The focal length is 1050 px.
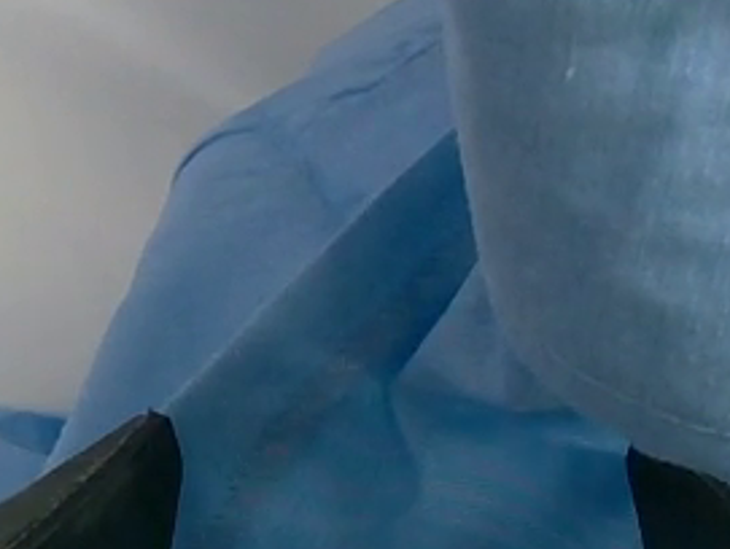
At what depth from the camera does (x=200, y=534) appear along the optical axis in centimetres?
15.2

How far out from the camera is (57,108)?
54.3cm

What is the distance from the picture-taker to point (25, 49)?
1.811 ft

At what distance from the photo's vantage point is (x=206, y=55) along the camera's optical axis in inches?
23.05

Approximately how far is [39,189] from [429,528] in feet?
1.354

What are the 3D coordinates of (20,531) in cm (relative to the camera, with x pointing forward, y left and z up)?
(10.2, 3.3, -2.5)

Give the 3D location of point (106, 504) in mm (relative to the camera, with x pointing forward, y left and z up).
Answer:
(116, 28, -25)

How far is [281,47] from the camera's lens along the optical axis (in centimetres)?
60.5

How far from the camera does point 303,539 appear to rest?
0.154 m

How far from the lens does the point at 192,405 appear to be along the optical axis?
147mm

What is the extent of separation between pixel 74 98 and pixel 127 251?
0.297 feet

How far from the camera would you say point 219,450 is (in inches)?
5.86

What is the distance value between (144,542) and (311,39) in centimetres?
51.3

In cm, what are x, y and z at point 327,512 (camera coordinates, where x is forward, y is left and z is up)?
(15.3, 0.5, -3.5)

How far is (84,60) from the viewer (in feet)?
1.839
